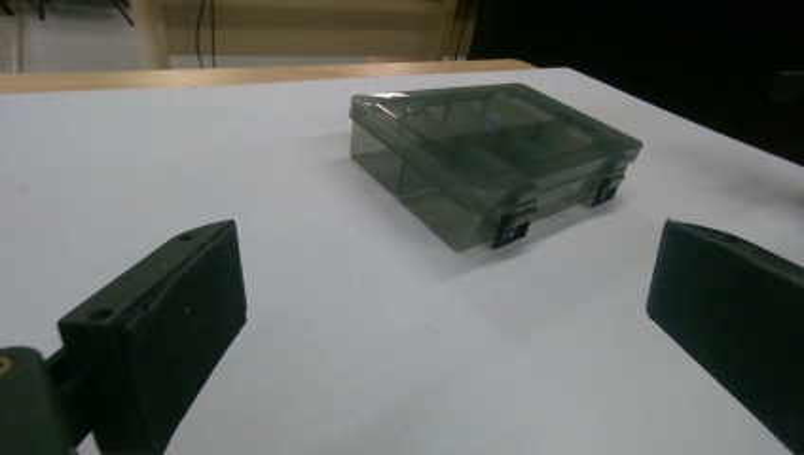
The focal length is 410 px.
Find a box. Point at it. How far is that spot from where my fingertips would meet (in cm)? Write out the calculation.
Where the fingertips would meet: at (438, 235), depth ≈ 11.2 cm
Box: at (490, 156), depth ≈ 26.5 cm
Forward = object depth − fingertip depth = 26.5 − 11.2 = 15.3 cm
Right of the fingertips ≈ 4.7 cm
Down from the fingertips ≈ -4.8 cm
Distance = √(forward² + right² + down²) = √(15.3² + 4.7² + (-4.8)²) = 16.7 cm
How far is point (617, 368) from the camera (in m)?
0.202
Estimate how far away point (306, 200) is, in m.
0.264
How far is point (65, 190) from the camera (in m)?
0.226
